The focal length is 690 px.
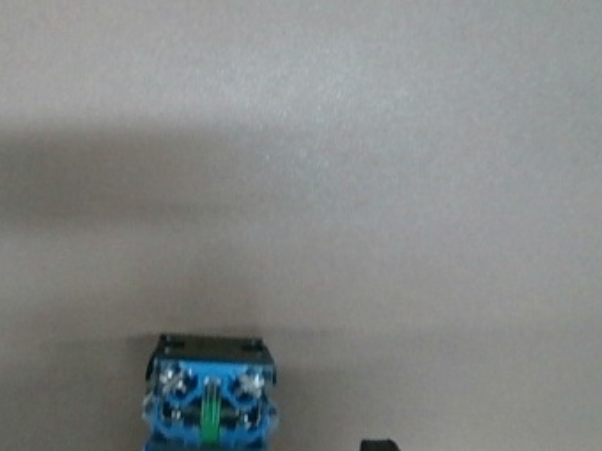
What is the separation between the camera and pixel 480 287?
22.0 centimetres

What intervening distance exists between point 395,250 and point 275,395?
2.27 inches

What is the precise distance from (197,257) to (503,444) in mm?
114

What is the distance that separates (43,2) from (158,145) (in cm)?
5.3

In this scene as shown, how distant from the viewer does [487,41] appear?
21.1 centimetres

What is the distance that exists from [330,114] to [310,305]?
58 millimetres

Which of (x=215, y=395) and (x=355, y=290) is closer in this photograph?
(x=215, y=395)

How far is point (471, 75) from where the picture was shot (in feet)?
0.693

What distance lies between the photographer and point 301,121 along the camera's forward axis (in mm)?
204

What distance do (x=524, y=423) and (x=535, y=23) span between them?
4.85 inches

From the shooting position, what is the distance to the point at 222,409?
0.183 meters

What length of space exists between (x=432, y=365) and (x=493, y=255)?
0.126 ft

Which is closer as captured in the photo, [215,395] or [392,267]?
[215,395]

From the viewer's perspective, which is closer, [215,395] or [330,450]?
[215,395]

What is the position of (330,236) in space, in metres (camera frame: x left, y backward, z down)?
(-0.008, -0.210, 0.003)

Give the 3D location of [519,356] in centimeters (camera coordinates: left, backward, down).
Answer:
(-6.7, -22.5, 4.1)

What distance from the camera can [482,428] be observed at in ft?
0.741

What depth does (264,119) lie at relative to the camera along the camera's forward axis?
0.664 ft

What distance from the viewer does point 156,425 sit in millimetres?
180

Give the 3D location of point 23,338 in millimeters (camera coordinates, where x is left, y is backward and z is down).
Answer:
(83, -197, 34)

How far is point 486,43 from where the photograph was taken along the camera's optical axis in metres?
0.211
